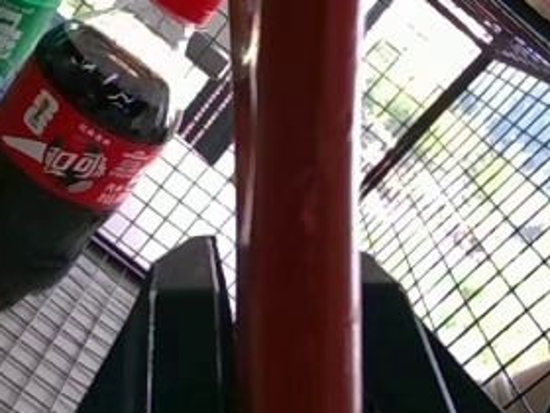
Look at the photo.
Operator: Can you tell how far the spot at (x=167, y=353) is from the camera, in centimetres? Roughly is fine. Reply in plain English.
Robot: The spot at (x=167, y=353) is at a depth of 7cm.
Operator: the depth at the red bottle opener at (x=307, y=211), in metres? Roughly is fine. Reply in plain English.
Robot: From where the picture was taken, the red bottle opener at (x=307, y=211) is about 0.06m away.
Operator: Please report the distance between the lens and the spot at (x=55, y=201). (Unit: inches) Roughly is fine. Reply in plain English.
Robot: The spot at (x=55, y=201) lies at roughly 11in from the camera.
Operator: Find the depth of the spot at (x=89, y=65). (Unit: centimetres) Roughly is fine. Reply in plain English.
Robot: The range from the camera to the spot at (x=89, y=65) is 26cm.
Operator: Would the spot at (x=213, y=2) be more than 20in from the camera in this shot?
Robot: no
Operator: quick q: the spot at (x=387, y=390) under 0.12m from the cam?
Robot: yes
